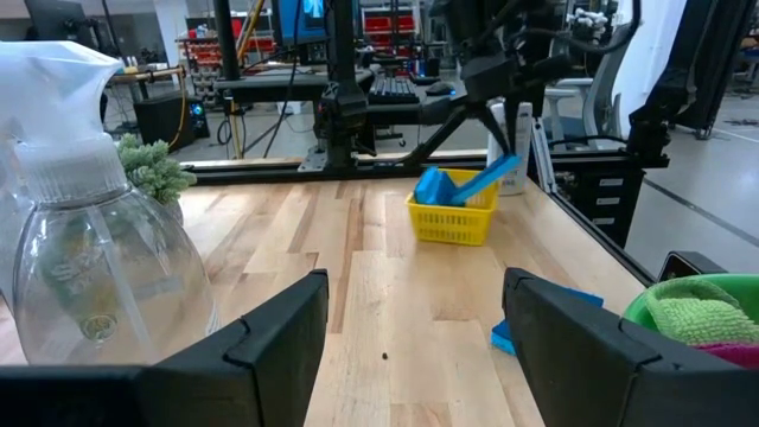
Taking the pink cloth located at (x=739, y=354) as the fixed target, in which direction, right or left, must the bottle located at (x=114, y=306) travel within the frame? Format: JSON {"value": "right"}
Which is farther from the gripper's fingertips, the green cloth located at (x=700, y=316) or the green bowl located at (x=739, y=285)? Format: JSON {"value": "green bowl"}
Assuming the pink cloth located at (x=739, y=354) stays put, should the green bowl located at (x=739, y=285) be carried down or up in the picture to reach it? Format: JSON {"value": "down"}
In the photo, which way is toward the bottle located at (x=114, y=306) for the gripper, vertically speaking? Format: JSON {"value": "down"}
